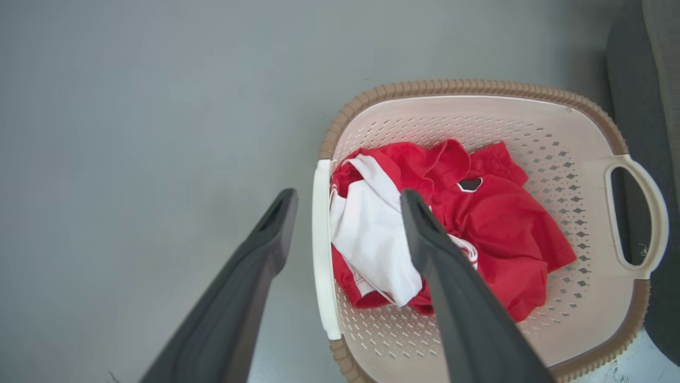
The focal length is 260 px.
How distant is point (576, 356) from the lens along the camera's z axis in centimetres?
18.3

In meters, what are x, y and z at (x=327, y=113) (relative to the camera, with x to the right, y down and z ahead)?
(-0.014, -0.087, 0.327)

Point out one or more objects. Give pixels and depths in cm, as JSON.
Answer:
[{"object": "garment", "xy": [494, 228], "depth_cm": 26.2}]

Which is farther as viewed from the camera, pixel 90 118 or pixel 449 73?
pixel 449 73

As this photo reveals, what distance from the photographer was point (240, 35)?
31.8cm

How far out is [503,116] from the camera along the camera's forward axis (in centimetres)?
24.5

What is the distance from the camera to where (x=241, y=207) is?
0.299m

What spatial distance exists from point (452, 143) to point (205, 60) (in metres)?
0.298

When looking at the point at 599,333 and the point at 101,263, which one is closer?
the point at 599,333

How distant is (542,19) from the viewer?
40.6cm

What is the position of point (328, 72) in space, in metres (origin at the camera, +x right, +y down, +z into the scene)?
(-0.013, -0.143, 0.334)

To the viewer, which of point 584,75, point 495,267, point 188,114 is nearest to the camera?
point 495,267

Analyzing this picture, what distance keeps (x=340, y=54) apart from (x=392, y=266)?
0.883ft

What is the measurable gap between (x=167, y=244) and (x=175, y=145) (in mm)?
111

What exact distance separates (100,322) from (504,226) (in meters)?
0.429

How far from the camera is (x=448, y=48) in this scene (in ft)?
1.219

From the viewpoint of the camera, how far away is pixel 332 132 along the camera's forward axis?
6.68 inches

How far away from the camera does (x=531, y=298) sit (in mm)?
244
